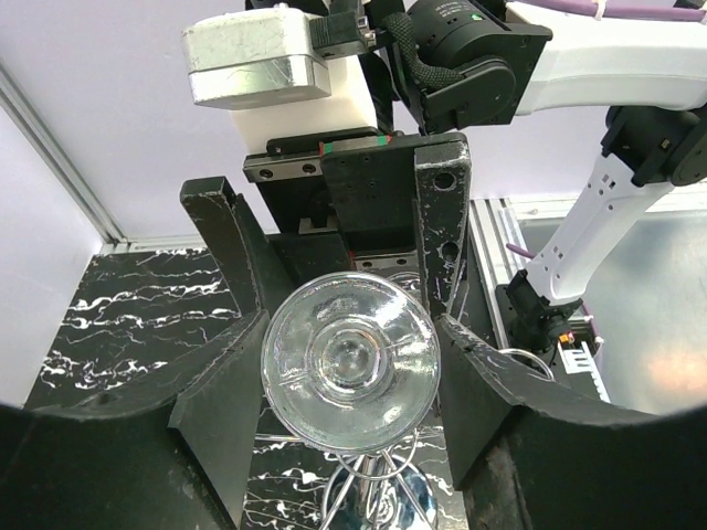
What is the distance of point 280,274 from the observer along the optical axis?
23.1cm

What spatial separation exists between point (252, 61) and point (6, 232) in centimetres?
71.7

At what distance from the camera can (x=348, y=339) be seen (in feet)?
0.449

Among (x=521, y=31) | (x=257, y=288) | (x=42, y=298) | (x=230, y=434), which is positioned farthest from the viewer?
(x=42, y=298)

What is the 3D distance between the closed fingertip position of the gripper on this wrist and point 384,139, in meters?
0.079

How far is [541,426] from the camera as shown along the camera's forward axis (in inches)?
2.73

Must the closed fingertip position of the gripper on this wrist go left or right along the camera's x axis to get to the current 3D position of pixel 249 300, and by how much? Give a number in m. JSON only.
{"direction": "left", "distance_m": 0.050}

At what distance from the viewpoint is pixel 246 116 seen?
0.178m

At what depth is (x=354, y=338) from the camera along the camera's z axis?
13.7cm

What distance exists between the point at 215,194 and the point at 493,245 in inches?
27.13

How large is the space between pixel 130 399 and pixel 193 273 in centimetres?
77.3

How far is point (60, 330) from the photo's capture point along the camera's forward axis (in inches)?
29.19

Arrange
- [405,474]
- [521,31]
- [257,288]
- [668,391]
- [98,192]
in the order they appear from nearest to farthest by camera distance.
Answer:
1. [257,288]
2. [521,31]
3. [405,474]
4. [668,391]
5. [98,192]

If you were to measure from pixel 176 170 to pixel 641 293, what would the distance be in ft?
2.736

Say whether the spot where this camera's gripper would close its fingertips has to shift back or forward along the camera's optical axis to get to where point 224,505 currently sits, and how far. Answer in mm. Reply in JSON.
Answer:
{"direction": "back", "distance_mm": 44}

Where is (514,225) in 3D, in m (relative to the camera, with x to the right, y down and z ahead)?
(0.302, -0.082, 0.814)

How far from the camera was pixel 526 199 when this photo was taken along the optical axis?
85.5 cm

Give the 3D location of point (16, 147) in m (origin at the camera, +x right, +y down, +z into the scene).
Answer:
(-0.537, -0.193, 0.675)

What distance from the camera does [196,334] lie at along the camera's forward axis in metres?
0.720

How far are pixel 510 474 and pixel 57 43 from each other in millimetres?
785

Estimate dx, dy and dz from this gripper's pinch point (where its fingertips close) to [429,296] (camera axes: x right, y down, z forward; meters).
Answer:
(0.035, -0.007, 0.043)

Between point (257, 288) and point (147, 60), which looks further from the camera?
point (147, 60)

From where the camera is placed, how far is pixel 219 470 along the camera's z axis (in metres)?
0.101

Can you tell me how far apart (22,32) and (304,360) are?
735 millimetres

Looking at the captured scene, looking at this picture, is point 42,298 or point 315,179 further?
point 42,298

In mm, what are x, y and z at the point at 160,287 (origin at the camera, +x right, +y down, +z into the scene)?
(-356, 34, 786)

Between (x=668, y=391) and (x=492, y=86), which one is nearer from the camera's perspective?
(x=492, y=86)
